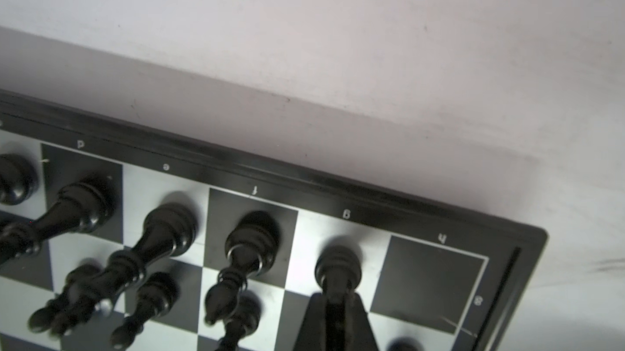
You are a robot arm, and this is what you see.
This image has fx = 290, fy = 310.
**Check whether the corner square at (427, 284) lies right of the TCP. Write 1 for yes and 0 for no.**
1

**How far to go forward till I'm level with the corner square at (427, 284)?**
1.6 cm.

